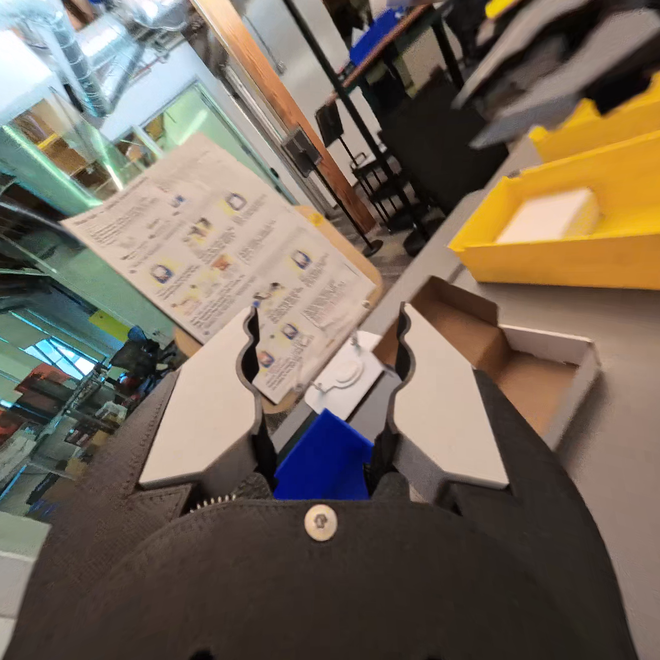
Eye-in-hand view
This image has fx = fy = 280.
Tell me how far into the scene pixel (126, 357) sits, measured from the camera. Answer in a sentence.
Measured from the camera, pixel (126, 357) is 177.2 inches away.

What's the camera's distance to the closed white mailer box at (550, 218)? Answer in a sentence.
The camera sees the closed white mailer box at (550, 218) at a depth of 18.9 inches.

Distance of the closed white mailer box at (550, 218) relative to the yellow bin at (557, 264)? Answer in a sentence.
From the yellow bin at (557, 264) to the closed white mailer box at (550, 218) it is 4.9 inches.

quick check: pixel (346, 52) or the yellow bin at (557, 264) closer to cam? Answer in a sentence.
Between pixel (346, 52) and the yellow bin at (557, 264), the lens is nearest to the yellow bin at (557, 264).

Distance of pixel (299, 472) from the lens? Answer in a sentence.
From the lens, pixel (299, 472) is about 17.2 inches away.

Work out whether pixel (183, 188) or pixel (440, 176) is the more distant one. Answer in a sentence.
As for pixel (183, 188) and pixel (440, 176), the farther away is pixel (440, 176).

